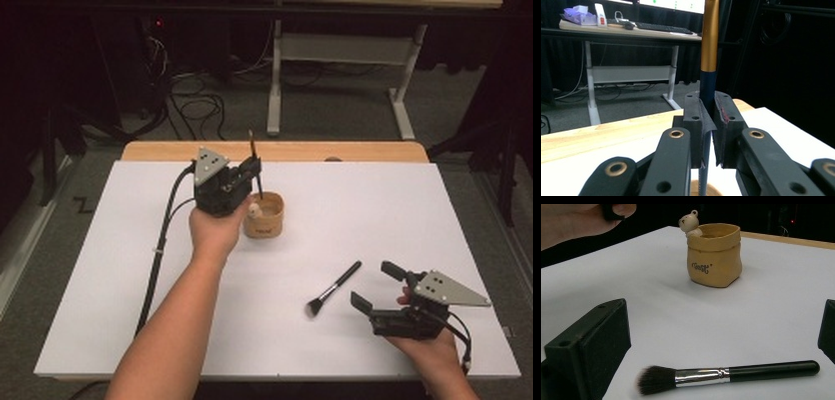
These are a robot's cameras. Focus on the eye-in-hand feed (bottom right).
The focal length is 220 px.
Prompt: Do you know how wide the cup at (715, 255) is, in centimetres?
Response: 7.6

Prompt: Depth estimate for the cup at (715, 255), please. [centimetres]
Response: 29.6

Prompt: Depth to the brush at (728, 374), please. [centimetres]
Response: 17.9

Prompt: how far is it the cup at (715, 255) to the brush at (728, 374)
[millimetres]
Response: 169

